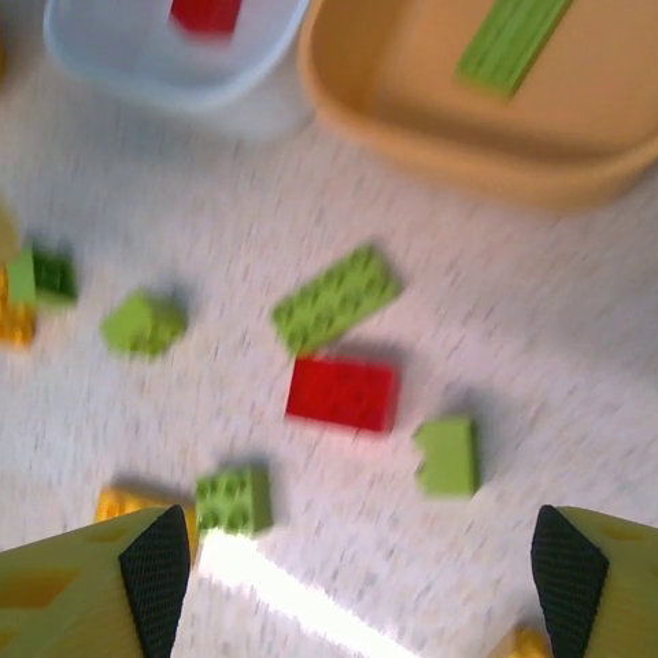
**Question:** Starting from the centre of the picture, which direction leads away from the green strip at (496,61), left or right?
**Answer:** left

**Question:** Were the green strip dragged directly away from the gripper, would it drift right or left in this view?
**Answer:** right

